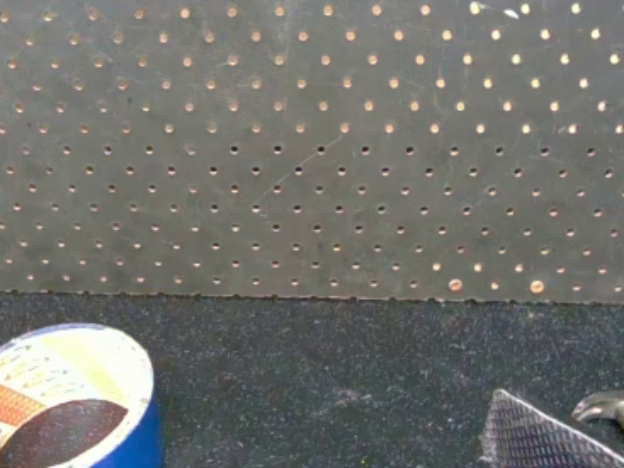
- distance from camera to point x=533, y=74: 12.5 in.
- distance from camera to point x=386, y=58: 12.1 in.
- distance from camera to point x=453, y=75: 12.4 in.
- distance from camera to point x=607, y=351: 13.7 in.
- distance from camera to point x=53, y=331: 10.2 in.
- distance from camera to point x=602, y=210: 14.0 in.
